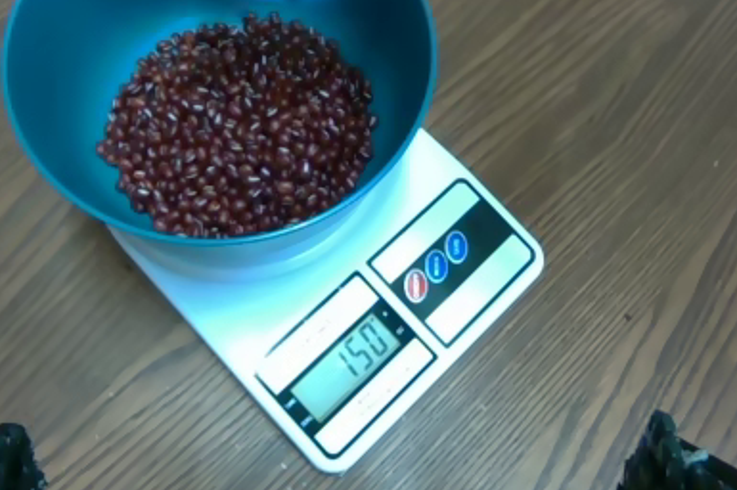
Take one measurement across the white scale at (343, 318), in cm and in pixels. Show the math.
True span ~ 15.2 cm
Edges: (221, 359), (441, 146)
Span in pixels = sqrt((441 - 221)**2 + (359 - 146)**2) = 306 px
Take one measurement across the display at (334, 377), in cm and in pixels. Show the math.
True span ~ 5.3 cm
Edges: (304, 407), (386, 328)
Span in pixels = sqrt((386 - 304)**2 + (407 - 328)**2) = 114 px
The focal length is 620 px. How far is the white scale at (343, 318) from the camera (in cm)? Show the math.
Distance = focal length * true span / span in pixels = 620 * 15.2 / 306 = 30.8 cm
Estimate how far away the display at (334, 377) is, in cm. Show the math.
Distance = focal length * true span / span in pixels = 620 * 5.3 / 114 = 28.8 cm
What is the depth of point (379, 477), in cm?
28.6
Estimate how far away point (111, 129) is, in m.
0.28
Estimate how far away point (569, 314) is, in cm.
31.6
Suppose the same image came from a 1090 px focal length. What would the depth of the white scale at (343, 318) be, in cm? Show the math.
Distance = focal length * true span / span in pixels = 1090 * 15.2 / 306 = 54.1 cm
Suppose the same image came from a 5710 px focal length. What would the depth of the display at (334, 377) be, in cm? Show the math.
Distance = focal length * true span / span in pixels = 5710 * 5.3 / 114 = 265.5 cm
